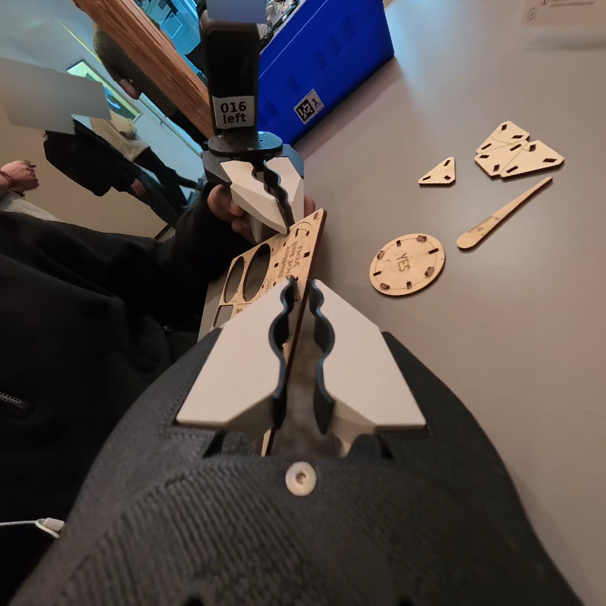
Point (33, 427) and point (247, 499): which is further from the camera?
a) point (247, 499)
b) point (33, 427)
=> b)
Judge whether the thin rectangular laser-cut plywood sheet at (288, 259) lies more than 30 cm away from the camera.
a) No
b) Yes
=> a)
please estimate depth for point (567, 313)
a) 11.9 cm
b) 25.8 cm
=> a)
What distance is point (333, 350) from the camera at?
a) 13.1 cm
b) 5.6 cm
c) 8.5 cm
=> c)
